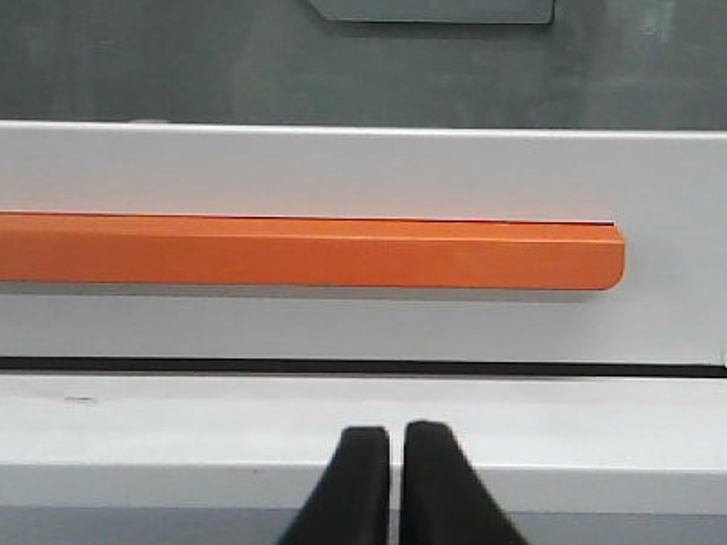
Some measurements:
If I'm looking through this camera, how far away is point (530, 449)? (in inches) Answer in JSON.
=> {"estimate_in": 13.1}
So how far is the orange bar seen at (218, 251) from point (248, 305)? (in inches) Answer in JSON.
=> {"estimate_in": 1.3}
Between point (465, 253) and point (196, 250), what's the distance? (in inches) Answer in JSON.
=> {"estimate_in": 4.3}
how far away is point (356, 495) from the camera in this shot
(in inches) Answer in JSON.
=> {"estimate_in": 3.7}
Estimate the camera's range to the orange bar seen at (218, 251). (in inches) Answer in JSON.
=> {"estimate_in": 14.2}
distance point (379, 228) and point (356, 495)
(in inches) Answer in JSON.
=> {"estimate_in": 10.9}
What is the depth value of point (711, 336)? (in inches) Answer in JSON.
=> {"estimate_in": 15.1}
What depth does the camera see point (379, 228) at? (in inches) Answer in JSON.
=> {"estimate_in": 14.5}
